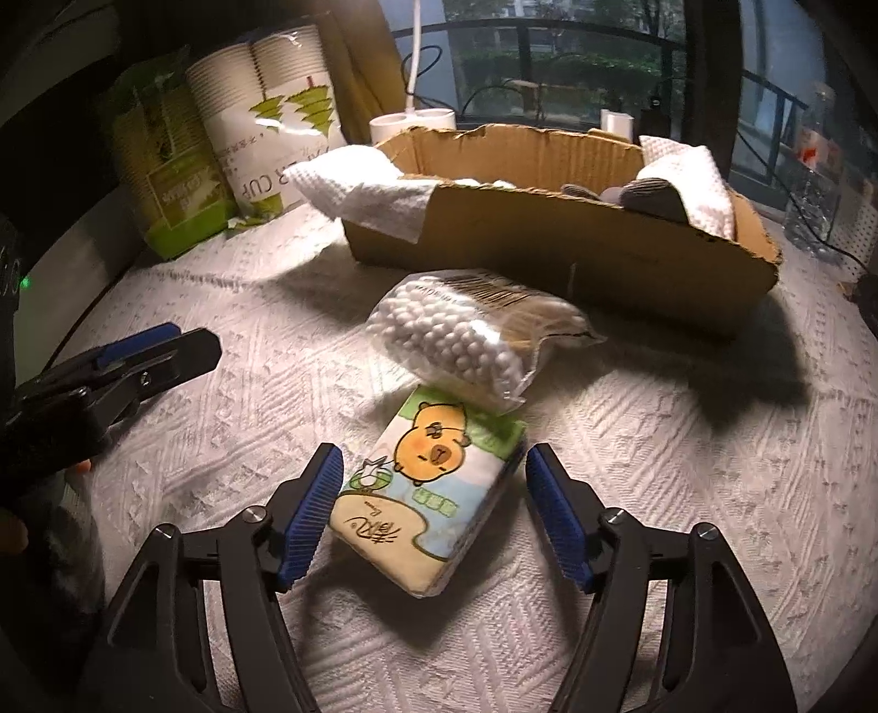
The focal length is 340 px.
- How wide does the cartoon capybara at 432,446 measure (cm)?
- About 2.1 cm across.
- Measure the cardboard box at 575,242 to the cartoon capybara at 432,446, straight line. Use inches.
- My estimate is 4.5 in.
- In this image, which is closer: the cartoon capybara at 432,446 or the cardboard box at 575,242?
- The cartoon capybara is closer.
